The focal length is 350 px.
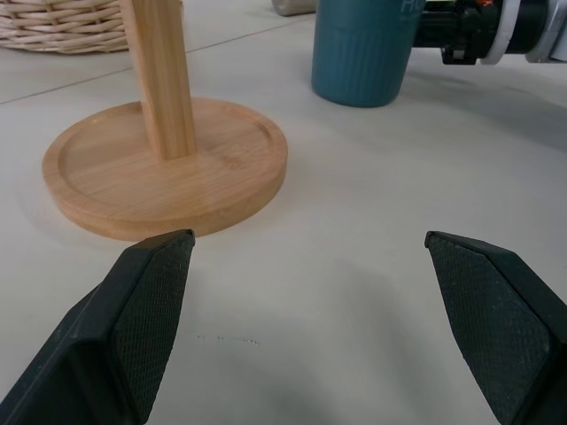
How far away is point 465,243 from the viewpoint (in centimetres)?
8.5

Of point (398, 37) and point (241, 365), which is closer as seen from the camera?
point (241, 365)

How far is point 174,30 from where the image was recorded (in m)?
0.155

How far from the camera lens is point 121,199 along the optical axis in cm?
16.9

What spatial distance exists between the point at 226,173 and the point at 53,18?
0.832 feet

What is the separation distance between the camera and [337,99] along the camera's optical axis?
10.94 inches

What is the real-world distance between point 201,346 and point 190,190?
0.082 meters

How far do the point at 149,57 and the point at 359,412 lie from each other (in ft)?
0.540

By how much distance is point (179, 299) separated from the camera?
3.56 inches

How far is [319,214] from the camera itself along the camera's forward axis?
7.13 inches

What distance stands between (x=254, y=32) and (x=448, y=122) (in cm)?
26.1

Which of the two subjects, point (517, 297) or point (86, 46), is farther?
point (86, 46)

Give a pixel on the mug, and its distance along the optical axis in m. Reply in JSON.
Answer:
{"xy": [363, 53], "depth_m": 0.251}

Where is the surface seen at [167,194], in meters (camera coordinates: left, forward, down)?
(0.057, 0.174, -0.009)

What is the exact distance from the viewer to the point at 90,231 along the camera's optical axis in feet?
0.539

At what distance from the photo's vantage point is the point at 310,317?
0.134 metres

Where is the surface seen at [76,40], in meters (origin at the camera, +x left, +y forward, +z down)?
(0.188, 0.315, -0.158)

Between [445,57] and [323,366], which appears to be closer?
[323,366]
